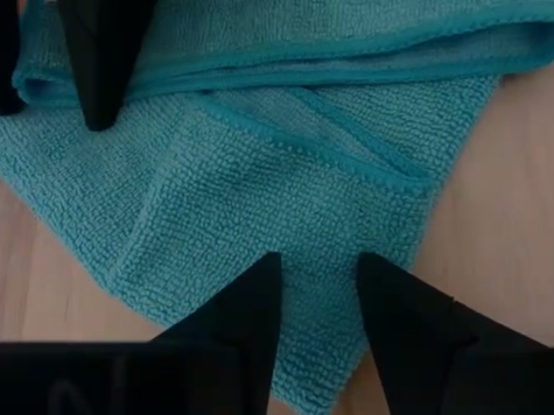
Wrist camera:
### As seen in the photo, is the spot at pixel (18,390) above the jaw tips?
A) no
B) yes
A)

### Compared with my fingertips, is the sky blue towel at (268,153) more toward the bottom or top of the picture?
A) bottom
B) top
B)

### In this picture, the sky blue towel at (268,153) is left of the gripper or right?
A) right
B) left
B)

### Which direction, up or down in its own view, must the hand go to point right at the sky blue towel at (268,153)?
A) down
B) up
B)

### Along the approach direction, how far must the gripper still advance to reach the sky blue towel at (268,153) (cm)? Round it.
2 cm

